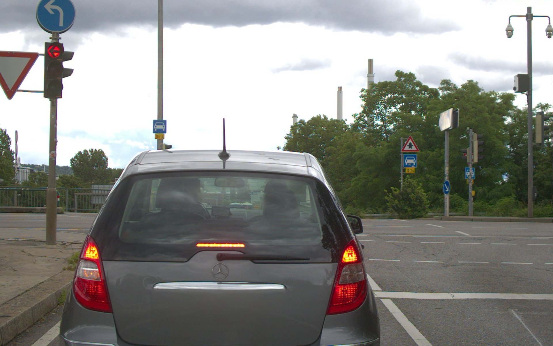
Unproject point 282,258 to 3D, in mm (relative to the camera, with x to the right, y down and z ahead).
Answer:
(39, 454, 5079)

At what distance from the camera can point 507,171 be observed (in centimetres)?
5288

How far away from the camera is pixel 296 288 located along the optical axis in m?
5.06

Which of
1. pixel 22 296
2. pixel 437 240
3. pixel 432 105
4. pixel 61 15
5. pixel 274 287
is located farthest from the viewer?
pixel 432 105

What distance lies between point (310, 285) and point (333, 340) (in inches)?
12.2

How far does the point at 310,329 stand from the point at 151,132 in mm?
38901

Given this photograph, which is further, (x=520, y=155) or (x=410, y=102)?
(x=410, y=102)

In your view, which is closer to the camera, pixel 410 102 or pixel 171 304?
pixel 171 304

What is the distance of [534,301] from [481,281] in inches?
72.0

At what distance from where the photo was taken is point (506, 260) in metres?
16.3

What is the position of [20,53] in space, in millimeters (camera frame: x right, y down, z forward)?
(-3923, -1780, 15250)

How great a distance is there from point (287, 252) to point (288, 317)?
1.54 ft

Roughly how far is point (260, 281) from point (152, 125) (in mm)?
38853

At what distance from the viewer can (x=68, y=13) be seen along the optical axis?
15.3 metres

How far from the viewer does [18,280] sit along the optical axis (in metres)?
10.9

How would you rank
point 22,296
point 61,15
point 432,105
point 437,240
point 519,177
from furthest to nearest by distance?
1. point 432,105
2. point 519,177
3. point 437,240
4. point 61,15
5. point 22,296

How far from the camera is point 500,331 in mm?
9076

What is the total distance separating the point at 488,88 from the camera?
61.4 metres

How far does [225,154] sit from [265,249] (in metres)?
0.88

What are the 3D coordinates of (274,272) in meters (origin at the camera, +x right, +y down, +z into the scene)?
(0.00, 0.53, 5.06)

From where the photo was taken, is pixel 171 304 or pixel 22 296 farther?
pixel 22 296

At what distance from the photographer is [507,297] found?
447 inches

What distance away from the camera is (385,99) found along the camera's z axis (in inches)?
2858
